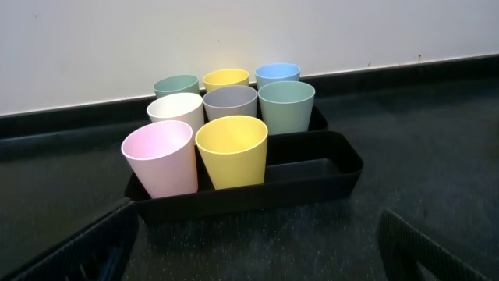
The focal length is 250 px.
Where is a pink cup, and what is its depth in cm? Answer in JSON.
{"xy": [158, 145], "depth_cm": 29.8}
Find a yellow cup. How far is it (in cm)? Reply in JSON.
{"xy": [231, 137], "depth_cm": 30.0}
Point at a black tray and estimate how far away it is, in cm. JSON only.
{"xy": [314, 161], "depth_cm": 34.4}
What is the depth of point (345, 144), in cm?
30.7
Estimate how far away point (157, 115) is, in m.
0.353
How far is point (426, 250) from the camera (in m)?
0.072
